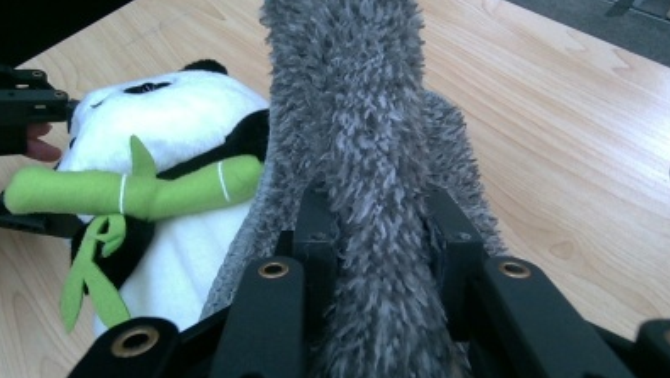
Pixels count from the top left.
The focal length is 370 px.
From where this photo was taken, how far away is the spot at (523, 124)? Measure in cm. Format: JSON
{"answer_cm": 27.6}
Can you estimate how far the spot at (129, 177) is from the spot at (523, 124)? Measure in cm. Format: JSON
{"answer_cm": 26.3}
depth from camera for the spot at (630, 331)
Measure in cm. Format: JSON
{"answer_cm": 19.9}
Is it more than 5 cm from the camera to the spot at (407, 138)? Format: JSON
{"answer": true}
